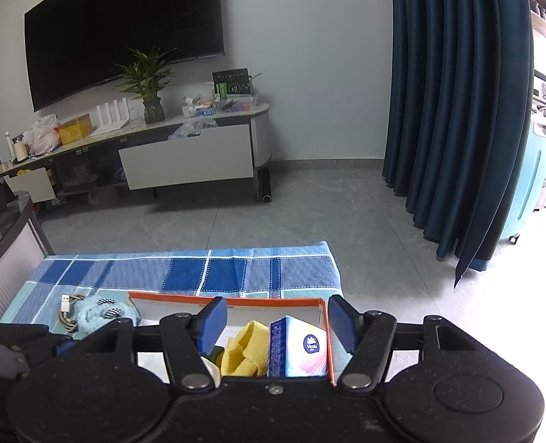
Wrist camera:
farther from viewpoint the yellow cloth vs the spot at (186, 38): the spot at (186, 38)
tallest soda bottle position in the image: not in view
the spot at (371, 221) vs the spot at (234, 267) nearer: the spot at (234, 267)
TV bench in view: yes
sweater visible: no
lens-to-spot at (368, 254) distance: 39.3 in
